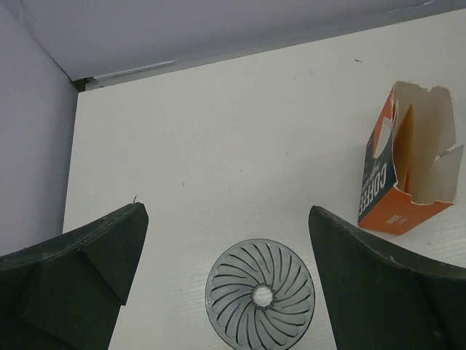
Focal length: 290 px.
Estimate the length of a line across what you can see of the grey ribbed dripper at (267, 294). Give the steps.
True size ≈ 10.8 cm
Endpoints: (205, 294), (314, 294)
Size in the image = 314 - 205 = 109 px
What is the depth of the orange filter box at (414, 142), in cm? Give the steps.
True size ≈ 16.9 cm
Endpoints: (403, 233), (422, 88)
Size in the image = √((422 - 403)² + (233 - 88)²) = 146 px
Distance from the camera = focal length × true size / size in the image = 290 × 16.9 / 146 = 33.6 cm
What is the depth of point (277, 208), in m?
0.405
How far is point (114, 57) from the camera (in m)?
0.551
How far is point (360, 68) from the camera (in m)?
0.494
